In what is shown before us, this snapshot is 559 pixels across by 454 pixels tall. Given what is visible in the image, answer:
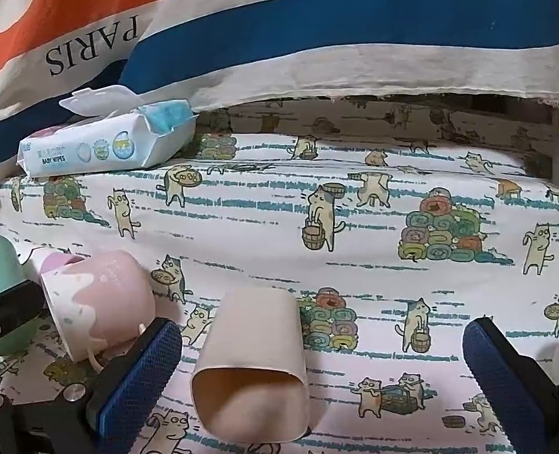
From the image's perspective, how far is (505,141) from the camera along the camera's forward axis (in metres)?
0.35

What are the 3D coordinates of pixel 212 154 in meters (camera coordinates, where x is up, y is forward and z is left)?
(0.082, 0.375, 0.078)

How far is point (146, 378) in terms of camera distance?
88 millimetres

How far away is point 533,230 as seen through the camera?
233 mm

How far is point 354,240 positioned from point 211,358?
15.0 cm

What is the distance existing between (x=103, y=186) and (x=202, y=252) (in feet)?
0.42

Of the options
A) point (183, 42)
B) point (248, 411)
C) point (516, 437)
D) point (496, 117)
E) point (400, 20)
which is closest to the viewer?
point (516, 437)

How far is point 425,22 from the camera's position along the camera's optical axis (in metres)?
0.24

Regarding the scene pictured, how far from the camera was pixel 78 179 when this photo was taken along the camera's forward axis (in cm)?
32.3

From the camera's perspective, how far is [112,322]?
0.823 feet

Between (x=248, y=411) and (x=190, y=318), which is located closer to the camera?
(x=248, y=411)

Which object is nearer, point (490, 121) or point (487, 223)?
point (487, 223)

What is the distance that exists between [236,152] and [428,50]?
0.23 meters

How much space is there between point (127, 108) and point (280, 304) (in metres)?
0.28

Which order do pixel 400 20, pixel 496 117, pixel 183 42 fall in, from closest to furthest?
pixel 400 20
pixel 183 42
pixel 496 117

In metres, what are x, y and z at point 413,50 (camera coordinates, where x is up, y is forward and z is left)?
(0.154, 0.247, -0.112)

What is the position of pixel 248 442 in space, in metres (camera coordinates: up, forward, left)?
(-0.141, 0.190, 0.024)

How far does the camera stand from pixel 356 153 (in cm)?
33.6

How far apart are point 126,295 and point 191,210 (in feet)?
0.31

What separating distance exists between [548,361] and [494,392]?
0.25 m

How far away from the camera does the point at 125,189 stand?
1.010 ft

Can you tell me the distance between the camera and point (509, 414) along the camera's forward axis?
0.06 meters

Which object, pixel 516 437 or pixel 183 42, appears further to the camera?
pixel 183 42
